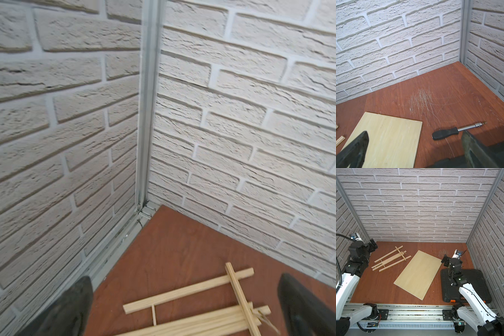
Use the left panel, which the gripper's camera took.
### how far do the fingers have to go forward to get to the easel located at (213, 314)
18.6 centimeters

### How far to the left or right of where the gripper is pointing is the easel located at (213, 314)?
right 5.9 centimeters

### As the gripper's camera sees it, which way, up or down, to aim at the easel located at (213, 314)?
down

